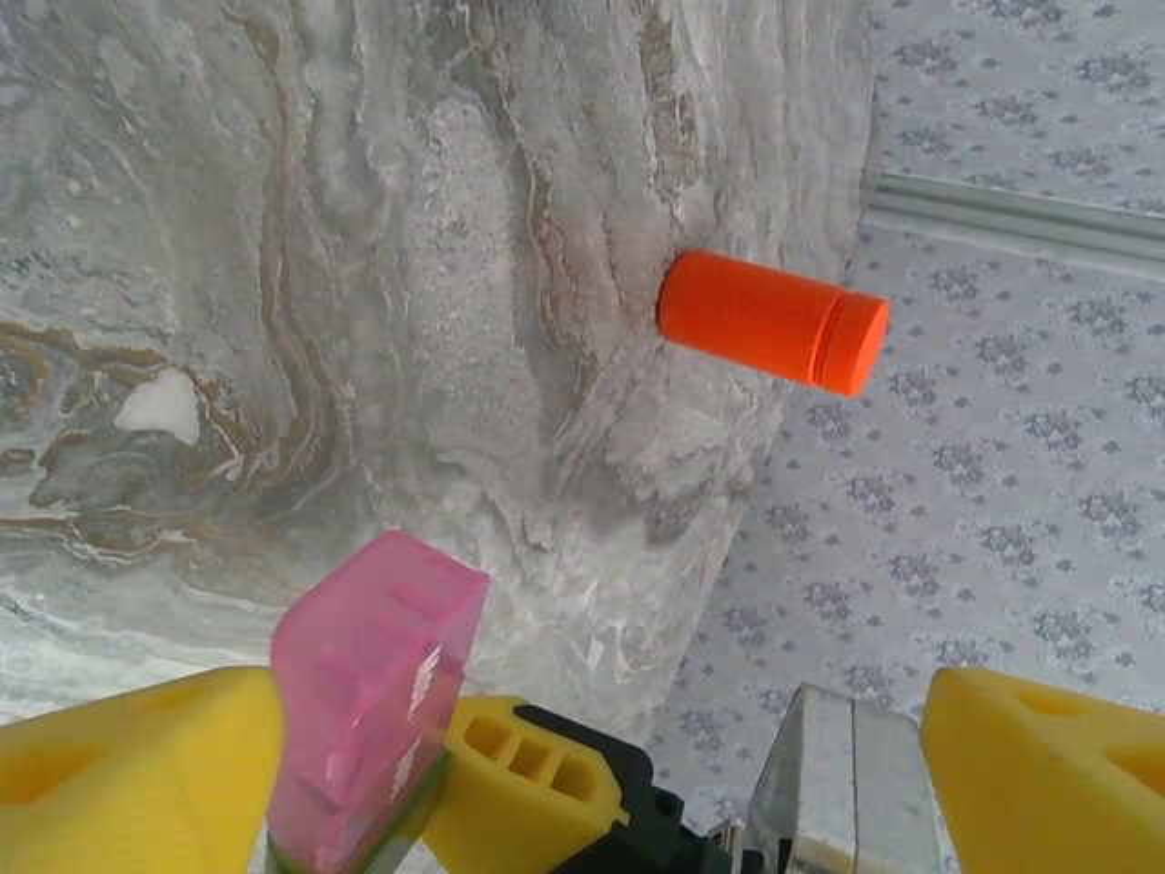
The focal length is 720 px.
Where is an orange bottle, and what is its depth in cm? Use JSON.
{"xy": [765, 319], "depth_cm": 35.6}
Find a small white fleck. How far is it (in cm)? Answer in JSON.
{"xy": [161, 405], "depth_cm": 17.5}
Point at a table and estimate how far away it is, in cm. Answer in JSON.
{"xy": [364, 274], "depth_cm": 21.5}
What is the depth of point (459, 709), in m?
0.178
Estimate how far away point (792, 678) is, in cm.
70.6
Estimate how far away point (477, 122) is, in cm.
23.2
